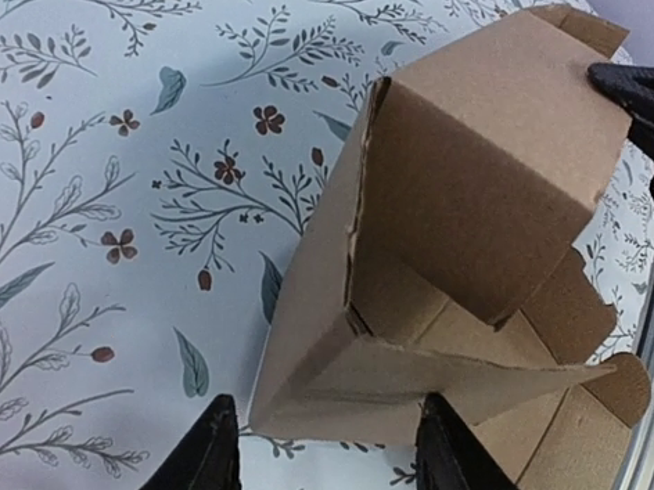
Prompt: fingers to the box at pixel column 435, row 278 how far
Give it in millimeters.
Response: About 49mm

